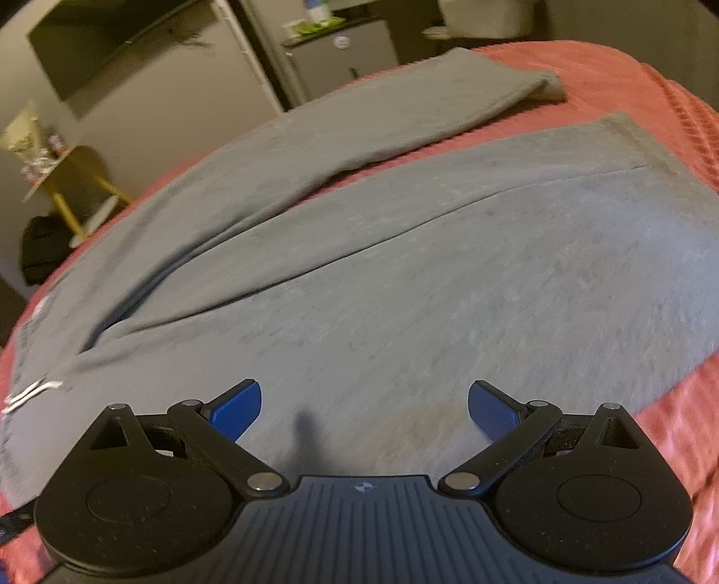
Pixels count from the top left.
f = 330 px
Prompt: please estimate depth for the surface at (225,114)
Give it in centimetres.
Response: That's 144.8 cm.

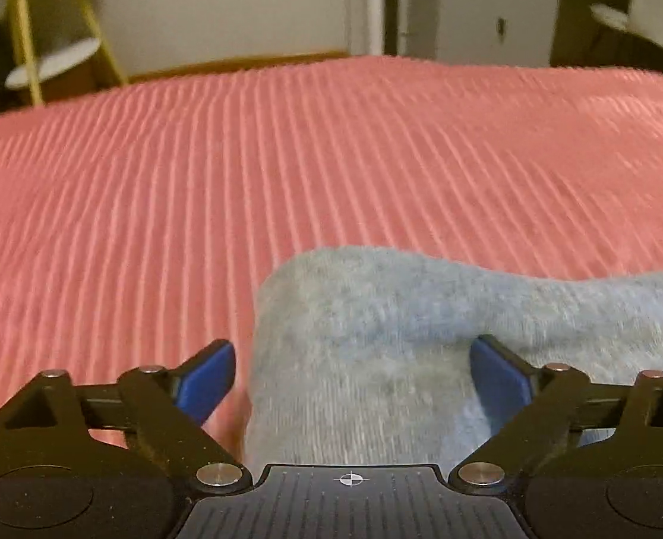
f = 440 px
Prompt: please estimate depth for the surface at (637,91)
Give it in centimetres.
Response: That's 41.0 cm.

